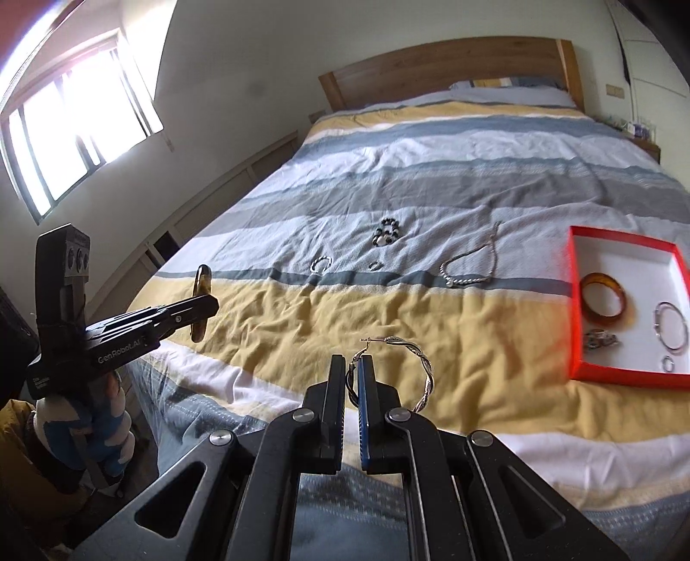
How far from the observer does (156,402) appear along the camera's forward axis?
0.382m

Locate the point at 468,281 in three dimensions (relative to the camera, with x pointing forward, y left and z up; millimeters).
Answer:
(312, -147, 17)

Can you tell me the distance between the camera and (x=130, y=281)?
109.1cm

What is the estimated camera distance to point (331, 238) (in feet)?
1.635

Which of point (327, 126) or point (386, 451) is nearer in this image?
point (386, 451)

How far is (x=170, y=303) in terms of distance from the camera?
56.7 cm

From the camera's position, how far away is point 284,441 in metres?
0.066

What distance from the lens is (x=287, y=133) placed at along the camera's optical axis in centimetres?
195.6

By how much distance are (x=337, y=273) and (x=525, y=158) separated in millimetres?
559

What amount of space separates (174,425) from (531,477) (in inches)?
17.78

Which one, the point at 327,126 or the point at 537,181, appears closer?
the point at 537,181

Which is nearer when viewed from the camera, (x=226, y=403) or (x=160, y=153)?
(x=226, y=403)

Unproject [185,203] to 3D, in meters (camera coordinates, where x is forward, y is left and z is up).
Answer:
(1.320, 1.005, 0.553)

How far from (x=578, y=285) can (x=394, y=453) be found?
0.919 ft

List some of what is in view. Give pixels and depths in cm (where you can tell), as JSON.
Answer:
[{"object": "red box", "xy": [576, 302], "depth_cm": 20.8}, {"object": "twisted silver hoop earring", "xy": [406, 376]}, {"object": "chain", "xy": [470, 268]}]

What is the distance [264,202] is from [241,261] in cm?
38.6

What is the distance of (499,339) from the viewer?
24.3 cm

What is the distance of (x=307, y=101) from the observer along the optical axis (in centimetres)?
175.2
